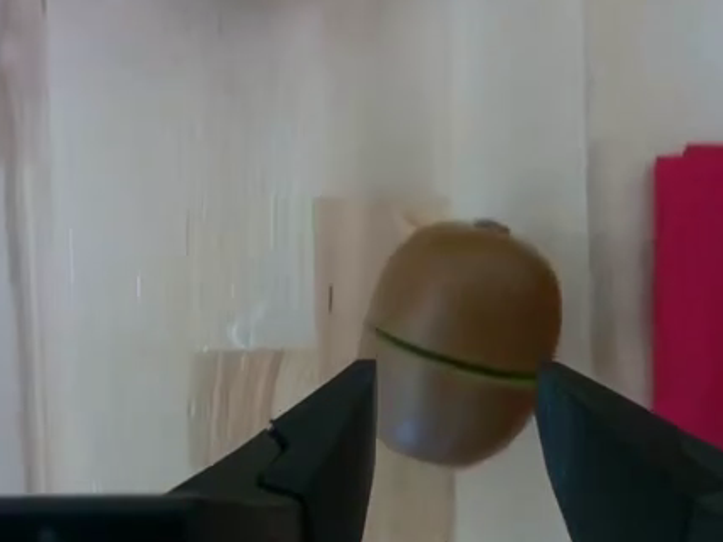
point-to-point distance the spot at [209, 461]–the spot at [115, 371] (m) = 0.042
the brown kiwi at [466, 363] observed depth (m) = 0.124
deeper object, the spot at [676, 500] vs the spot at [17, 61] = spot at [17, 61]
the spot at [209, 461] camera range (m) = 0.180
